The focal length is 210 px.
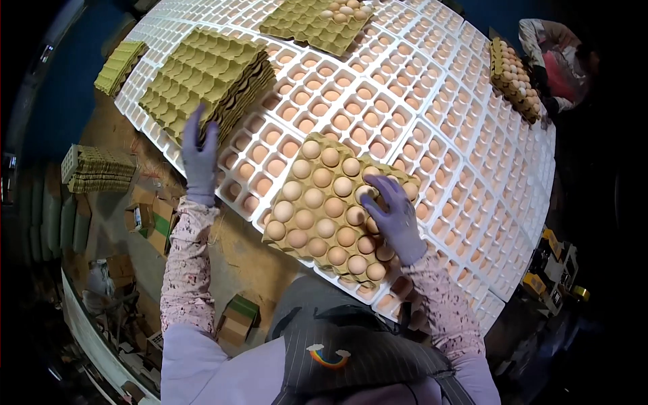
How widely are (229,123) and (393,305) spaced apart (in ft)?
2.087

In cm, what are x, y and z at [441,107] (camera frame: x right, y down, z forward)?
(38.9, -28.2, 50.7)

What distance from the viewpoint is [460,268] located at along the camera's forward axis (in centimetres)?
47.4

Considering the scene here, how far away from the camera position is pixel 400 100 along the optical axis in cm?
48.4

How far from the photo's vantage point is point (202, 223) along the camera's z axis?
0.977 feet

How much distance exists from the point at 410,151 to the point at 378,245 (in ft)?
0.878

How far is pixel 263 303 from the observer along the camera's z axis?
1.318 meters

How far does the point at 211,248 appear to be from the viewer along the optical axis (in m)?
1.376

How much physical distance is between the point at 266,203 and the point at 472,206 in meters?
0.588

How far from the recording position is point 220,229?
136.7cm

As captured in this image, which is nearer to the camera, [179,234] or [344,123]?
[179,234]

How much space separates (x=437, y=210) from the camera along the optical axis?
0.475m

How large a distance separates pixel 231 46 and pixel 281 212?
40.6cm

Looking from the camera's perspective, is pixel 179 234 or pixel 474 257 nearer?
pixel 179 234

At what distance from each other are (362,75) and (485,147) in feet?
1.493

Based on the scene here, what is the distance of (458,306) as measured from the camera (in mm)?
265

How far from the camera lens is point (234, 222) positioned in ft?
4.378

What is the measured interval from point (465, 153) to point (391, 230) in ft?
1.315

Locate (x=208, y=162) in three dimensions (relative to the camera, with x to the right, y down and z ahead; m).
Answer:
(-0.169, -0.058, 0.294)

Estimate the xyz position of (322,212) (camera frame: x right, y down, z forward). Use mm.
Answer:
(15, 29, 451)

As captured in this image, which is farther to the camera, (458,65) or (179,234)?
(458,65)
